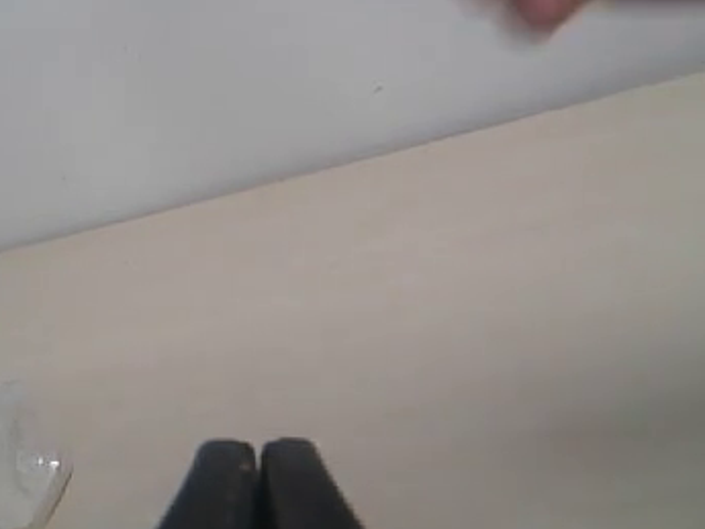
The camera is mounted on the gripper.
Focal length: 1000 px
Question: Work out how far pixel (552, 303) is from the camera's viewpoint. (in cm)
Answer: 50.1 centimetres

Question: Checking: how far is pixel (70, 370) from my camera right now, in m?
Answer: 0.596 metres

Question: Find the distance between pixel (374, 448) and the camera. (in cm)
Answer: 45.3 centimetres

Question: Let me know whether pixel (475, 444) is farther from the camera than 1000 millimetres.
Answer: no

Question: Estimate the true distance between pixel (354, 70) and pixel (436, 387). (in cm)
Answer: 27.9 centimetres

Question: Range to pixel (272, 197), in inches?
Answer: 27.8 inches

